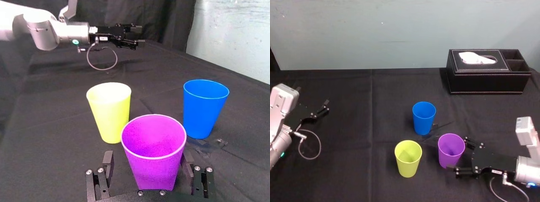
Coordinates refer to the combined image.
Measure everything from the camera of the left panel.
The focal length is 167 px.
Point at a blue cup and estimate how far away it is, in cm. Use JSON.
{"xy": [204, 107], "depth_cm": 22.6}
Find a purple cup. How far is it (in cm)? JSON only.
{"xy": [154, 152], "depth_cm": 19.1}
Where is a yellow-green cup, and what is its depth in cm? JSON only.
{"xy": [110, 110], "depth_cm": 21.7}
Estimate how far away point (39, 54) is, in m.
0.727
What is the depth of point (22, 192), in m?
0.200
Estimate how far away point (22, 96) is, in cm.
40.5
